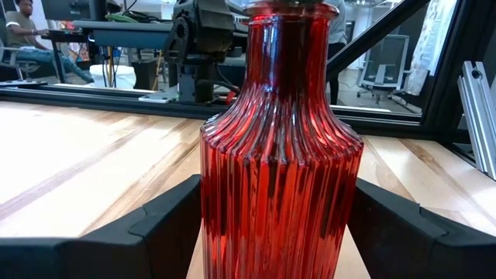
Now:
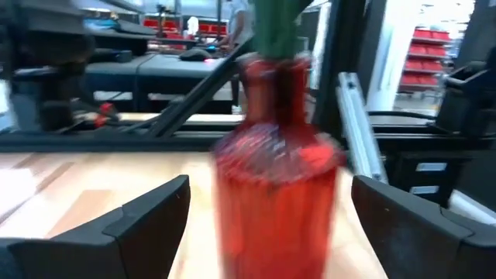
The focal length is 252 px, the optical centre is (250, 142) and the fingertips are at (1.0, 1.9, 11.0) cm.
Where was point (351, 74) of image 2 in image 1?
[476, 63]
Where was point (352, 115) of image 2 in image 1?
[476, 105]
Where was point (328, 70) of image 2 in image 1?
[450, 60]
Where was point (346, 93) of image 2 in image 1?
[469, 82]
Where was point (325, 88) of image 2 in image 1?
[443, 78]
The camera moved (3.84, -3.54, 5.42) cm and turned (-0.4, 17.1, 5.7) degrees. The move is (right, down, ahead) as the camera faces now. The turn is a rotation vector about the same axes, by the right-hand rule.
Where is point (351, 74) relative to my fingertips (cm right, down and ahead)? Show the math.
Same point in image 1: (476, 63)
Lens distortion: small
Corrected for the turn = (476, 63) rotated by (0.4, -17.1, -5.7) degrees = (360, 60)
Parallax in y = 60 - 74 = -14 px
Pixels from centre = 60 - 142 = -82 px
Depth = (focal length × move down - pixels from centre × move ahead) / parallax = (252 × (-3.54) - (-82) × 5.42) / (-14) = (-892.08 - (-444.44)) / (-14) = -447.64 / (-14) = 32.0 cm
Right of the camera ≈ 13.0 cm
Down from the camera ≈ -8.6 cm
From the fingertips = (right, down, depth) - fingertips = (13.0, -8.6, 32.0) - (1.0, 1.9, 11.0) = (12.0, -10.5, 21.0) cm
Is that point where the fingertips would close? no
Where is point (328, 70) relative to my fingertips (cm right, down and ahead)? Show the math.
Same point in image 1: (450, 60)
Lens distortion: small, but the point shifts too little to triangulate reliably
Estimated depth ≈ 31.6 cm
Right of the camera = (x - centre x) × depth / focal length = (328 - 250) × 31.6 / 252 = 9.8 cm
Down from the camera = (y - centre y) × depth / focal length = (70 - 142) × 31.6 / 252 = -9.0 cm
From the fingertips = (right, down, depth) - fingertips = (9.8, -9.0, 31.6) - (1.0, 1.9, 11.0) = (8.8, -10.9, 20.6) cm
Is that point where the fingertips would close? no
